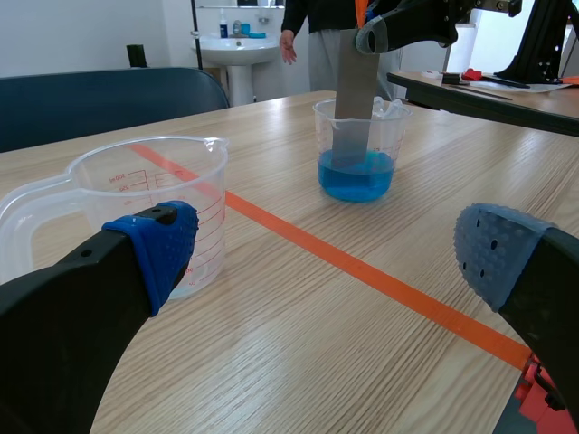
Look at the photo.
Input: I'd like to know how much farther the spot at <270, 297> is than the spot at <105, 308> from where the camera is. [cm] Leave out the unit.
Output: 16.2
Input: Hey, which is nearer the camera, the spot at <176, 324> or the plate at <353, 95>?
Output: spot at <176, 324>
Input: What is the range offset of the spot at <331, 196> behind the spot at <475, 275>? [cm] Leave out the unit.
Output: 27.3
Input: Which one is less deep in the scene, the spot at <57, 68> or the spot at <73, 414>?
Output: spot at <73, 414>
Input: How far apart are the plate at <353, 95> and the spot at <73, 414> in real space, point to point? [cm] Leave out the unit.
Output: 32.2
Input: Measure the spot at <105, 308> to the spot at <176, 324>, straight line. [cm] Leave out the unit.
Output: 14.9
